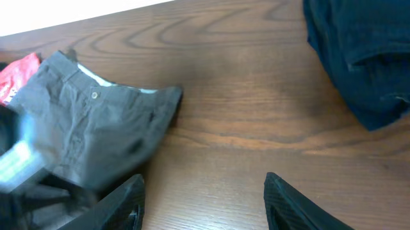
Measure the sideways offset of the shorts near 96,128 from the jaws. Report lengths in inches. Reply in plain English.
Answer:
The lateral shift required before the jaws line up with the shorts near 96,128 is 8.8 inches to the left.
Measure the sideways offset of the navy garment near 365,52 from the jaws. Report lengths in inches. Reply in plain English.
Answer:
The lateral shift required before the jaws line up with the navy garment near 365,52 is 6.9 inches to the right.
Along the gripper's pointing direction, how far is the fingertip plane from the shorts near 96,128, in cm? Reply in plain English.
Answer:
Measured along the approach axis, the fingertips are short of the shorts near 96,128 by 30.4 centimeters.
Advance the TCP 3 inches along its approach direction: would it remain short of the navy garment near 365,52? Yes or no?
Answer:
yes
